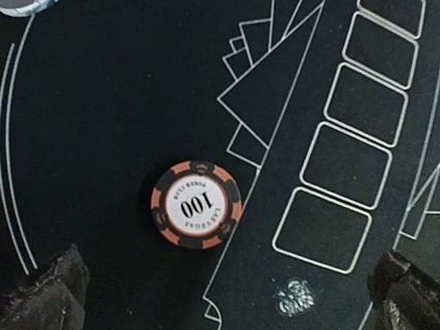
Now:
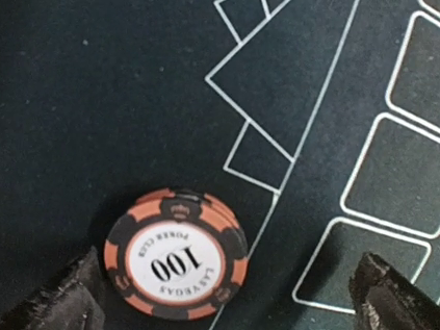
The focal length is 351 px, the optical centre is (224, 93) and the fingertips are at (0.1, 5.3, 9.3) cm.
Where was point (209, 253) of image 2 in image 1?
[218, 197]
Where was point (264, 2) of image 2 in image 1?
[250, 58]
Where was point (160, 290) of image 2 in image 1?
[185, 225]
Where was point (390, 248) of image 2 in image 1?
[339, 213]
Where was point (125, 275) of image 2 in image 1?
[163, 212]
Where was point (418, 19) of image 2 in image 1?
[343, 67]
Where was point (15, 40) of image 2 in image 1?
[103, 70]
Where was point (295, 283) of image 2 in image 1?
[274, 234]
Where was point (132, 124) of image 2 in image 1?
[173, 123]
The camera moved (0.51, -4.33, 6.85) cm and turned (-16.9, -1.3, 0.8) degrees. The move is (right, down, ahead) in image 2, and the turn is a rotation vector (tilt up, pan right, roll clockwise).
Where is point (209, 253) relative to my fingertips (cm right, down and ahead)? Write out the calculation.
Match in image 1: (218, 197)
Lens distortion: significant, but it mostly cancels in the depth
Corrected for the turn = (218, 197) rotated by (16.9, 1.3, -0.8) degrees = (227, 91)
Shift in y = 91 - 253 = -162 px
Pixels from centre = 91 - 93 = -2 px
Depth = (focal length * move down - pixels from centre * move ahead) / shift = (351 * (-4.33) - (-2) * 6.85) / (-162) = (-1519.83 - (-13.7)) / (-162) = -1506.13 / (-162) = 9.3 cm
Right of the camera ≈ -0.4 cm
Down from the camera ≈ 4.6 cm
Offset = (right, down, depth) - fingertips = (-0.4, 4.6, 9.3) - (0.1, 5.3, 9.3) = (-0.5, -0.7, 0.0) cm
Between the fingers? yes
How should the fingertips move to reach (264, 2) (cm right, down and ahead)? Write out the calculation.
Match in image 1: (250, 58)
Lens distortion: small
Corrected for the turn = (250, 58) rotated by (16.9, 1.3, -0.8) degrees = (259, -54)
Shift in y = -54 - 2 = -56 px
Pixels from centre = -54 - 93 = -147 px
Depth = (focal length * move down - pixels from centre * move ahead) / shift = (351 * (-4.33) - (-147) * 6.85) / (-56) = (-1519.83 - (-1006.95)) / (-56) = -512.88 / (-56) = 9.2 cm
Right of the camera = (x - centre x) * depth / focal length = (264 - 224) * 9.2 / 351 = 1.0 cm
Down from the camera = (y - centre y) * depth / focal length = (2 - 93) * 9.2 / 351 = -2.4 cm
Offset = (right, down, depth) - fingertips = (1.0, -2.4, 9.2) - (0.1, 5.3, 9.3) = (0.9, -7.7, -0.1) cm
Between the fingers? no
